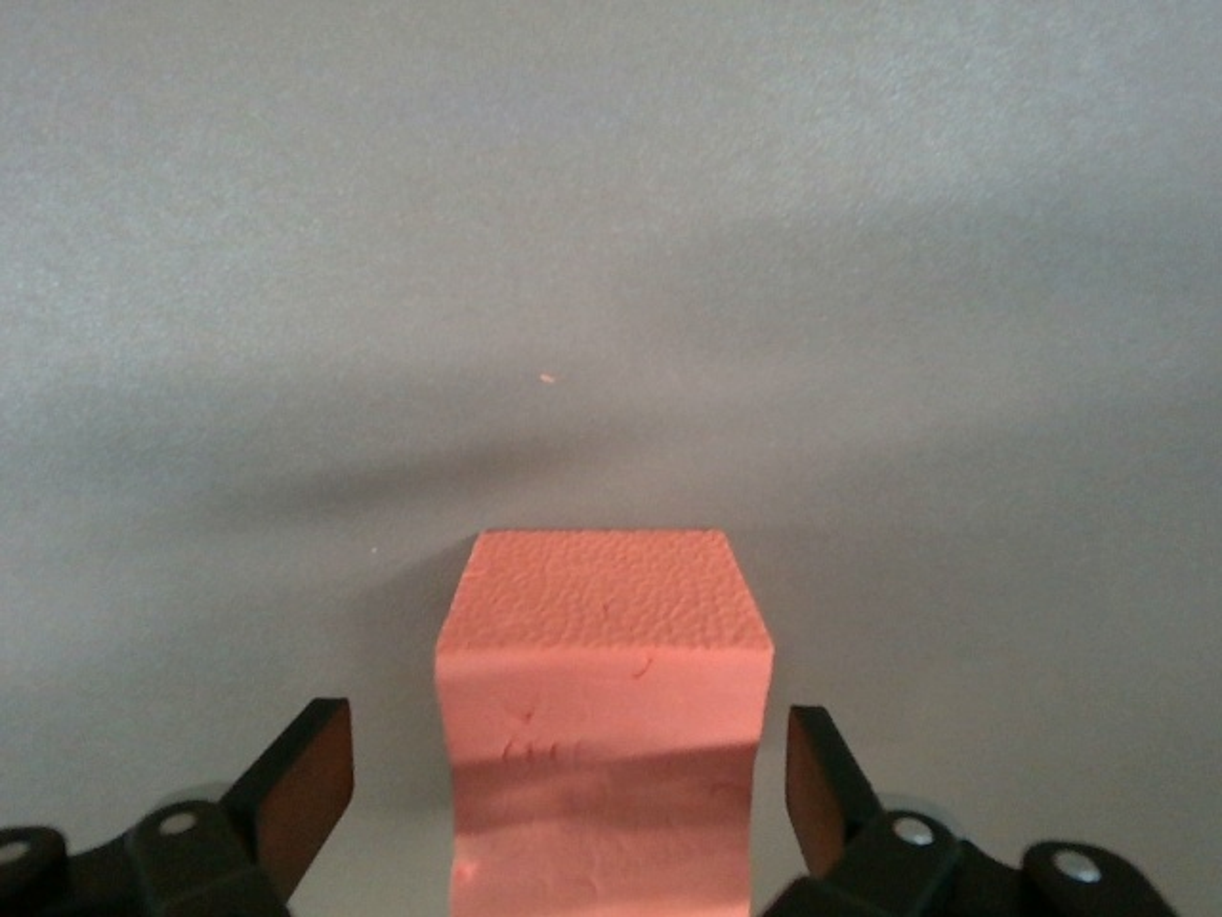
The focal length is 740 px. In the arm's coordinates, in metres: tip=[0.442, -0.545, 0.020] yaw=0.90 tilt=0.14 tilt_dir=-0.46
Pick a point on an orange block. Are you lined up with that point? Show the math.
Orange block: at (606, 717)
Where the gripper would land: (570, 746)
Gap right in the image ≈ 0.008 m
Gap up in the image ≈ 0.025 m
Image right, in the arm's axes = (cos(yaw), sin(yaw)) = (cos(0.90), sin(0.90)) = (0.622, 0.783)
Image up, in the arm's axes = (-sin(yaw), cos(yaw)) = (-0.783, 0.622)
Move = gap right × image right + gap up × image up = 0.008 × (0.622, 0.783) + 0.025 × (-0.783, 0.622) = (-0.015, 0.022) m
Target = tip + move = (0.442, -0.545) + (-0.015, 0.022) = (0.427, -0.523) m
Distance to move = √((-0.015)² + 0.022²) = 0.027 m
Lined up (within 0.02 m)? 0.027 ≥ 0.02, so no
